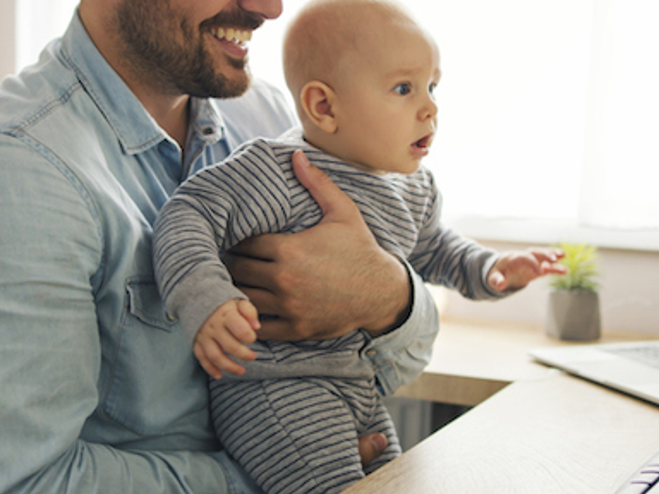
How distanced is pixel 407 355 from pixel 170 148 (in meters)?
0.43

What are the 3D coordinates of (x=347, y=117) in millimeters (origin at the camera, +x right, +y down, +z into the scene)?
(25, -179, 1444)

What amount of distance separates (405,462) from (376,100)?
0.52m

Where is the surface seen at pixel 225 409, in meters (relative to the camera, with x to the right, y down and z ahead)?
(-0.13, 0.19, 1.29)

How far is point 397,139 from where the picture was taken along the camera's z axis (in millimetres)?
1441

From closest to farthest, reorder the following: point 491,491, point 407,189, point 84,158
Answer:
point 491,491 → point 84,158 → point 407,189

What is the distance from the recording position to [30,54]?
2.84 meters

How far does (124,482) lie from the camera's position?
3.68 ft

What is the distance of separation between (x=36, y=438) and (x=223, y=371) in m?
0.20

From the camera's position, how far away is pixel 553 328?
2.20 meters

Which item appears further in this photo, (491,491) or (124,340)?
(124,340)

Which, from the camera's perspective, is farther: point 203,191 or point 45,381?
point 203,191

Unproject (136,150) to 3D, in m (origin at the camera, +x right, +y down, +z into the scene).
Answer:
(-0.25, -0.13, 1.35)

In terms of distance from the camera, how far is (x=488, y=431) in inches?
50.4

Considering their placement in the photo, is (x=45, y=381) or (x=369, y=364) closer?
(x=45, y=381)

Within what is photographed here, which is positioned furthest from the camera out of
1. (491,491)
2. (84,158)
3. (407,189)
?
(407,189)

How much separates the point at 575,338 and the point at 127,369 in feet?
3.88

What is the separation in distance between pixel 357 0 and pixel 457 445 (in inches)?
24.9

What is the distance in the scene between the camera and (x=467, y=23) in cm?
239

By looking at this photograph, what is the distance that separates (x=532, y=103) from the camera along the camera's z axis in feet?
7.77

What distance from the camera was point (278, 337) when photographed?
1.30 m

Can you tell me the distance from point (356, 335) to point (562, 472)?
0.37m

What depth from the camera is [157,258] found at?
48.4 inches
